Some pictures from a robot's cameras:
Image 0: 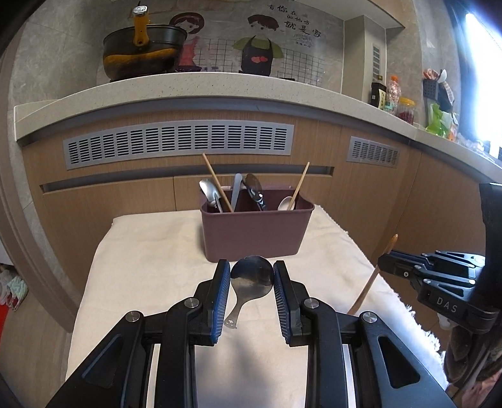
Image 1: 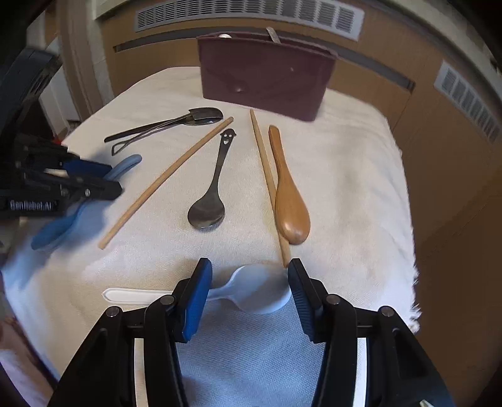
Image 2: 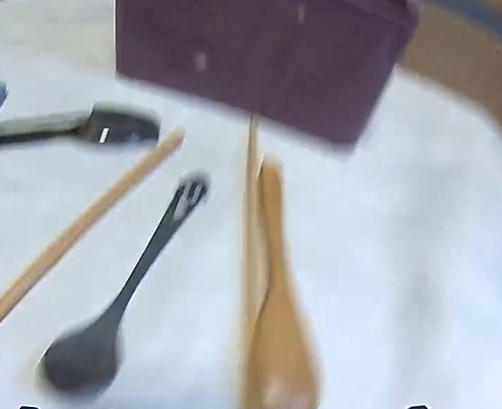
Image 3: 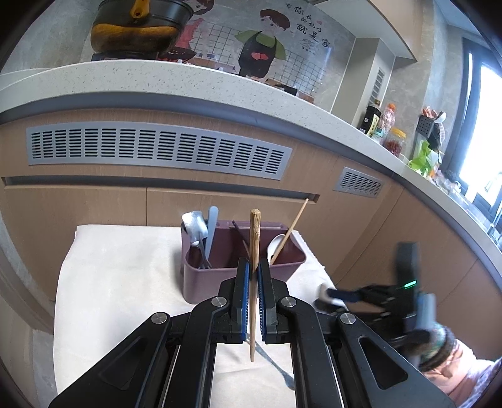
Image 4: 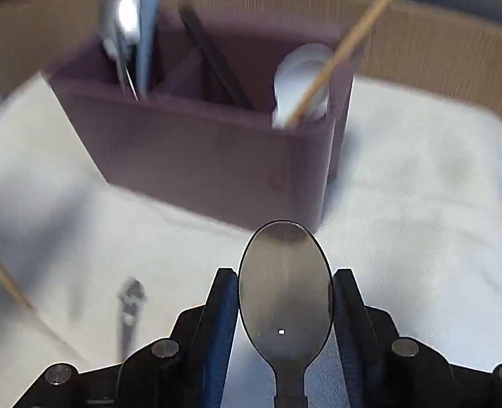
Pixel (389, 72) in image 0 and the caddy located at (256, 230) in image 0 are 1223 millimeters apart.
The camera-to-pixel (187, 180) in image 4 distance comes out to 225 millimeters.
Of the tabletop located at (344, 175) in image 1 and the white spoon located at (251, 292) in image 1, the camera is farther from the tabletop.
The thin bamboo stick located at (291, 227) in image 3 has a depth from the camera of 337 millimeters.
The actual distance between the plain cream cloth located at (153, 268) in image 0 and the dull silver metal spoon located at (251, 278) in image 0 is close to 263 millimeters.
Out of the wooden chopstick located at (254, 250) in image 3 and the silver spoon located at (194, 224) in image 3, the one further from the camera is the silver spoon.
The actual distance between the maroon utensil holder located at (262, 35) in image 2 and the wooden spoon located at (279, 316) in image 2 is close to 161 millimeters.
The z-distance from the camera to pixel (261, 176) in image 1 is 187 millimeters.
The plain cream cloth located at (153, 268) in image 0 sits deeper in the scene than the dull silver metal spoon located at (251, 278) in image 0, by 192 millimeters.
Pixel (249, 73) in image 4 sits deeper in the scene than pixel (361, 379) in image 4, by 153 millimeters.
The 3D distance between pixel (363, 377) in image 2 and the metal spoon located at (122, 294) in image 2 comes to 107 millimeters.
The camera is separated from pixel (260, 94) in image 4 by 233 millimeters.
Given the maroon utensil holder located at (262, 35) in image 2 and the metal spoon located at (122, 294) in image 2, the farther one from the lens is the maroon utensil holder.
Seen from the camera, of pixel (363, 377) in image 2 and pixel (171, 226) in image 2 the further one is pixel (171, 226) in image 2.
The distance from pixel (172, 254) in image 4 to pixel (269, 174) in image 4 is 94 millimeters.
